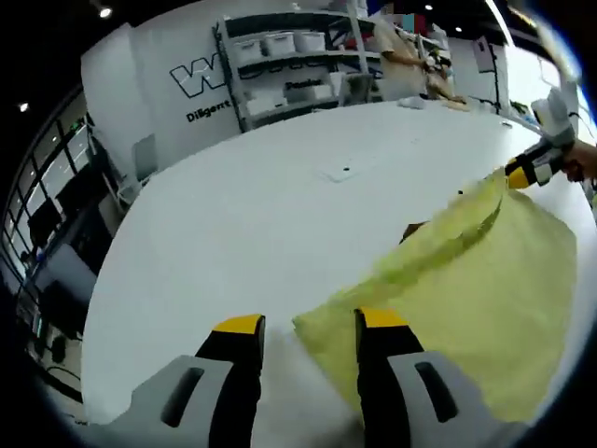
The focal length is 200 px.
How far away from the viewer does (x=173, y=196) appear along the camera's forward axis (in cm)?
36.8

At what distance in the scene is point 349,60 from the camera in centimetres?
209.7

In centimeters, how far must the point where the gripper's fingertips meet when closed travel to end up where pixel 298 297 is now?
2.4

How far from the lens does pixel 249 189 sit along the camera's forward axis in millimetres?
305

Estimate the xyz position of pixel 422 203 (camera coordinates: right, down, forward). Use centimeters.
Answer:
(14.1, -2.5, 20.4)

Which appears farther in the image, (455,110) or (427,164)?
(455,110)

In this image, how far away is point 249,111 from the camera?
155.0 centimetres

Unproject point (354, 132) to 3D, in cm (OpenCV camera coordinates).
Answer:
(13.0, -23.4, 45.6)

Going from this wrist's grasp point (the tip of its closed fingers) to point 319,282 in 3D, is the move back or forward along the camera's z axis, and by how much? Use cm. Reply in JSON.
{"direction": "forward", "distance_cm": 3.1}

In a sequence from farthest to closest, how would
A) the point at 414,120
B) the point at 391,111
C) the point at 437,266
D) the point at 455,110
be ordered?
the point at 455,110 > the point at 391,111 > the point at 414,120 > the point at 437,266

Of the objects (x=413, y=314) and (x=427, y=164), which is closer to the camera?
(x=413, y=314)

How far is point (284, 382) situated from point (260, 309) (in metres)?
0.06

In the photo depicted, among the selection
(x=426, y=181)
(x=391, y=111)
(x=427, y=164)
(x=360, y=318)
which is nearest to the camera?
(x=360, y=318)

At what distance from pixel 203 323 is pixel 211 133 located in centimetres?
235.3

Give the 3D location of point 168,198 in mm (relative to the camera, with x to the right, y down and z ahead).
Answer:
(-302, -58, 368)

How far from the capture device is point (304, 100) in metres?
2.12

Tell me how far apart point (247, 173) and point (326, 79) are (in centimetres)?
227.5

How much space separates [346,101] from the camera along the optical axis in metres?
1.51

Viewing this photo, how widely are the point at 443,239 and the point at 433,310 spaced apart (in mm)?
65

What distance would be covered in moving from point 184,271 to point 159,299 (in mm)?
46

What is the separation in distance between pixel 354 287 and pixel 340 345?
0.04 metres

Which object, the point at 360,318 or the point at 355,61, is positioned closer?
the point at 360,318

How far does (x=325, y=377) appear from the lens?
9.7 centimetres

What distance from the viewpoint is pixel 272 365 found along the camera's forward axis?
0.11 metres

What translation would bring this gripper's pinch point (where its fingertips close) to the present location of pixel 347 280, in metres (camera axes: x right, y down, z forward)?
(0.038, -0.005, 0.027)

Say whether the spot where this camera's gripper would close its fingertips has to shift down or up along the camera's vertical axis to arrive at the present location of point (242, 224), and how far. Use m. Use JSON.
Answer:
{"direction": "up", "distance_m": 0.050}

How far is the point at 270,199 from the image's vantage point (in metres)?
0.27
